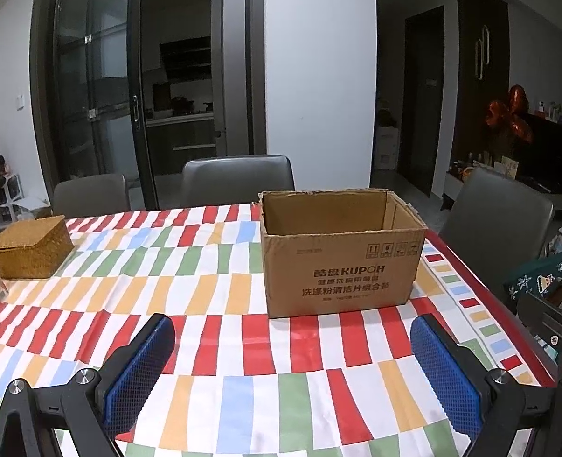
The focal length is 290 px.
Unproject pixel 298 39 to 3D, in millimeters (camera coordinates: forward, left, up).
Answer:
(1220, -80, 954)

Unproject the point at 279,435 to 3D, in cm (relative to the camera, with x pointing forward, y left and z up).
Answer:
(25.7, 0.4, -22.8)

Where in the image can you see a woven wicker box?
[31, 249]

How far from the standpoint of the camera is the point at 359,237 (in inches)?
14.07

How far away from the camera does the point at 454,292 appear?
448 mm

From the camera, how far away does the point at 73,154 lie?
152.6 cm

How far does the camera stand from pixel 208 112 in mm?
3167

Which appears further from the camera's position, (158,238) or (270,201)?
(158,238)

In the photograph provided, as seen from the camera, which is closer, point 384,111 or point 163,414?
point 163,414

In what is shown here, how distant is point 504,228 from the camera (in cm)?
67.7

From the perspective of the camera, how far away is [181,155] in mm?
3373

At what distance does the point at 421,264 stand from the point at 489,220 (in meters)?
0.436

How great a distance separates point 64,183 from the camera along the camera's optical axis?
82.4 centimetres

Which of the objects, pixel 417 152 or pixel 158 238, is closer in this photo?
pixel 158 238

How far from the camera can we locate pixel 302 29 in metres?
1.195

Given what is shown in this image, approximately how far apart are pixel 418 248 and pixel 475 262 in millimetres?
585

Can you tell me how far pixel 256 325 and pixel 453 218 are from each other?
813mm

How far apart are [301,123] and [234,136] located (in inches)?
17.30
